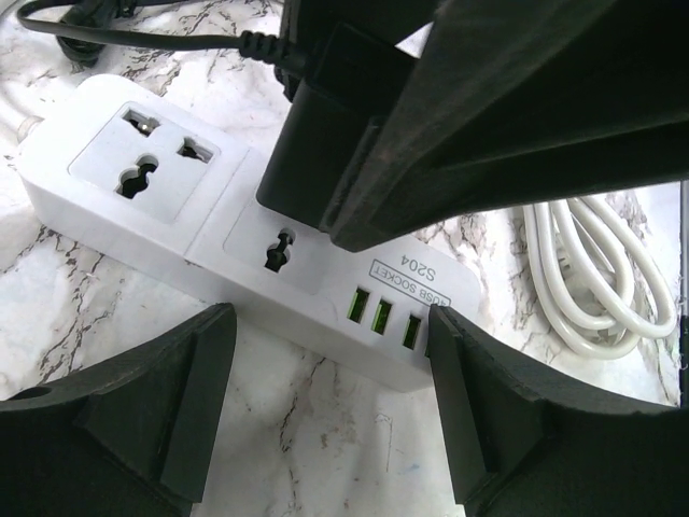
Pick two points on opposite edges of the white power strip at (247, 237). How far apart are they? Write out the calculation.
True size ≈ 13.8 cm
Endpoints: (38, 127), (425, 332)
Apparent size = √((425 - 38)² + (332 - 127)²) = 438 px
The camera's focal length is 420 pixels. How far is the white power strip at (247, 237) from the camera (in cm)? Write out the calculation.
Depth = focal length × true size / apparent size = 420 × 13.8 / 438 = 13.2 cm
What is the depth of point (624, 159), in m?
0.077
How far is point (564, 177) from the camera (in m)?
0.082
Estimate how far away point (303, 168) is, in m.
0.104
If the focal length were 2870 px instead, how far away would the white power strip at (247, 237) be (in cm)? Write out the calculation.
Depth = focal length × true size / apparent size = 2870 × 13.8 / 438 = 90.4 cm
